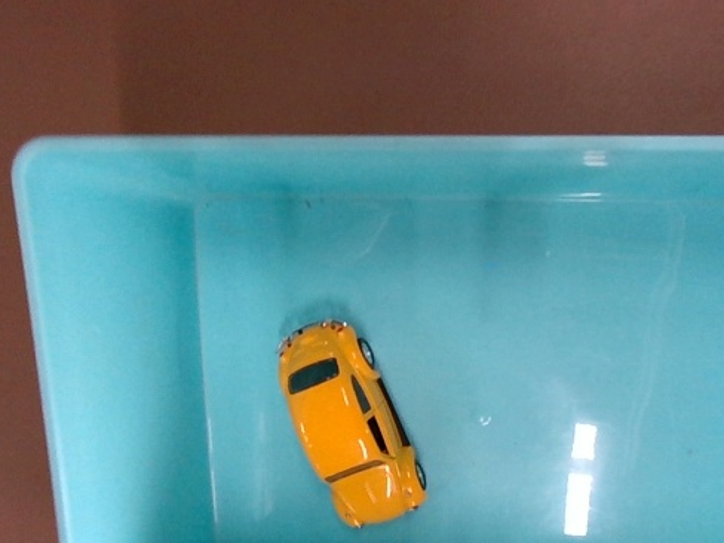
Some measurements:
Quick check: the yellow beetle car near <355, 429> wider than 3 cm? Write 1 for yes and 0 for no.
Answer: 1
What's your best estimate of how long the yellow beetle car near <355, 429> is?
Answer: 10.5 cm.
How much is the distance from the turquoise bin near <104, 159> to the yellow beetle car near <355, 429>?
Answer: 14.6 cm.
